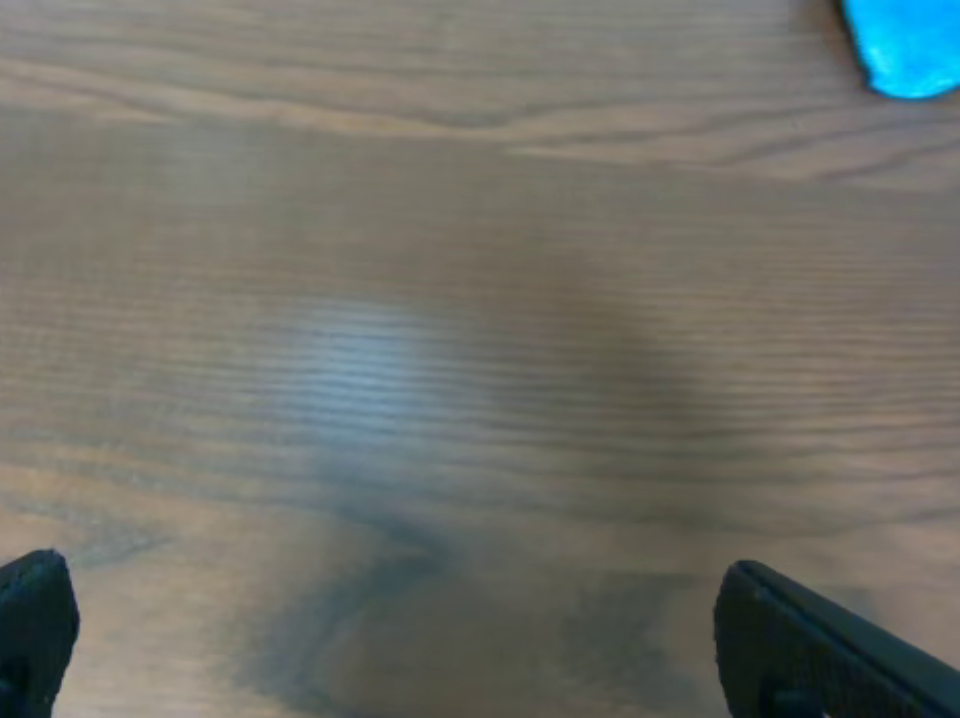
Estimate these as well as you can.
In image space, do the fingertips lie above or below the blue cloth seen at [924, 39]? Below.
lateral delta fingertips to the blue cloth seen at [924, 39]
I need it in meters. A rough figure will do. Right by 0.26 m.
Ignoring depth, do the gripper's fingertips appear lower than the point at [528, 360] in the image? Yes.
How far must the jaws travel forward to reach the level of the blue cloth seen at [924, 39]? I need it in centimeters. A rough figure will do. About 29 cm.
